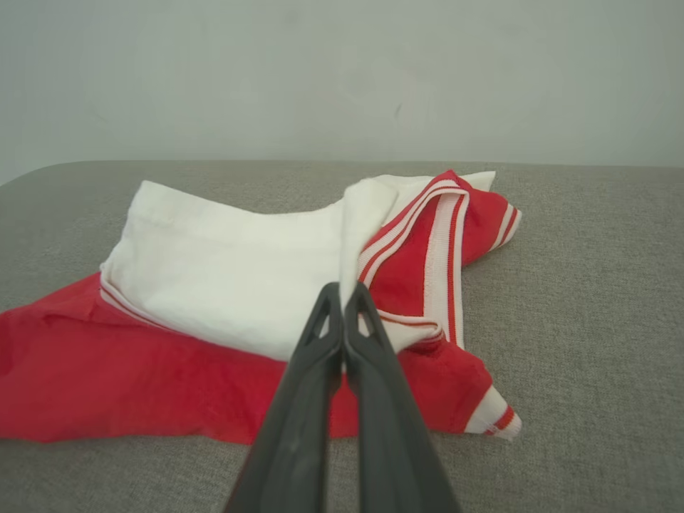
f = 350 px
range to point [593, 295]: 16.0 centimeters
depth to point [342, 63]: 45.3 centimeters
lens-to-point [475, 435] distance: 12.9 centimeters
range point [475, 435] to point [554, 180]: 17.1 centimeters
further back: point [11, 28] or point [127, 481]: point [11, 28]
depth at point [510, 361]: 14.4 centimeters
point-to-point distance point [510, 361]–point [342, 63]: 43.4 centimeters
